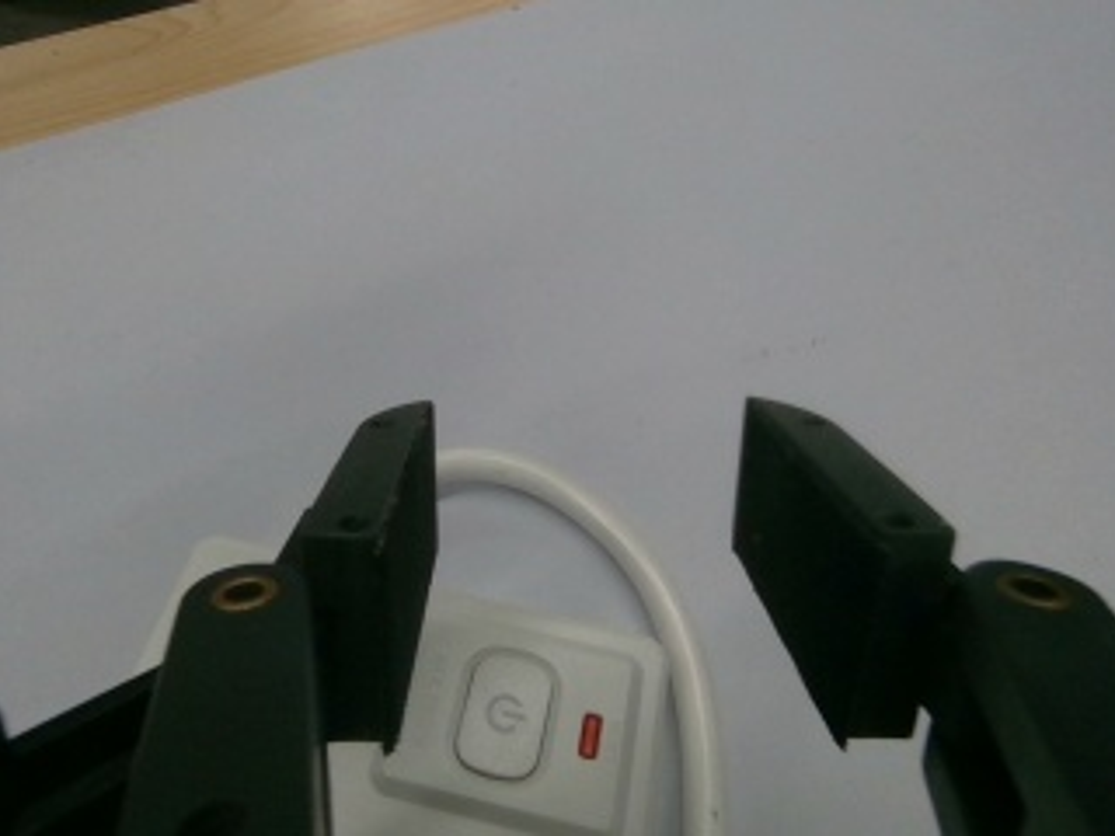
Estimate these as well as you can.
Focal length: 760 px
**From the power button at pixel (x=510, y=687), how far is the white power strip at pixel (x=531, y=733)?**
0.008 metres

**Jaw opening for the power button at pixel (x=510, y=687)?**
0.013 metres

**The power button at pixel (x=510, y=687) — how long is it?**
0.019 metres

